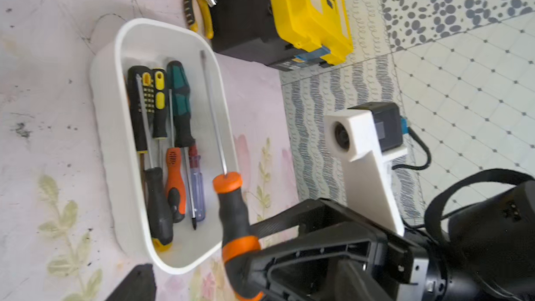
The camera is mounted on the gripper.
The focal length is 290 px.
[request] How far do I shift left or right to line up with the screwdriver near column 160, row 225?
A: right 9.4 centimetres
B: left 9.4 centimetres
[reply] B
[request] Please tell me the depth of the screwdriver near column 160, row 225 as seen from the camera.
A: 32.2 centimetres
B: 22.7 centimetres
C: 65.3 centimetres
D: 45.9 centimetres
[reply] A
